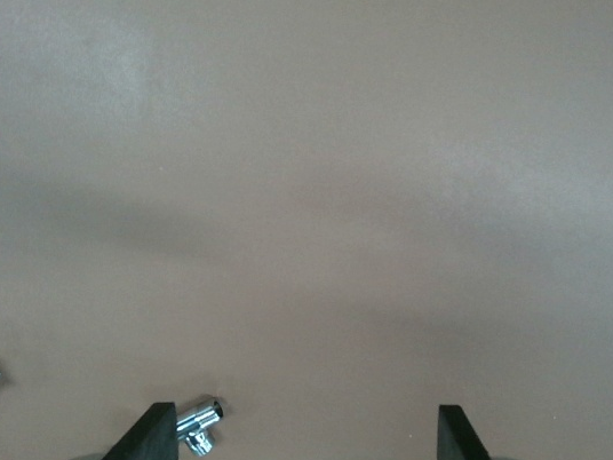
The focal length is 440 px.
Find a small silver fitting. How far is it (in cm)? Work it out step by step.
Pixel: (192, 422)
Edge pixels: (189, 449), (205, 401)
Size in pixels = sqrt((205 - 189)^2 + (449 - 401)^2) = 51 px
Real size: about 4.2 cm
Depth = focal length * real size / size in pixels = 440 * 4.2 / 51 = 36.2 cm
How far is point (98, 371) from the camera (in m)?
0.351
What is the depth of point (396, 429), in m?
0.393
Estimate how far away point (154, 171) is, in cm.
31.4
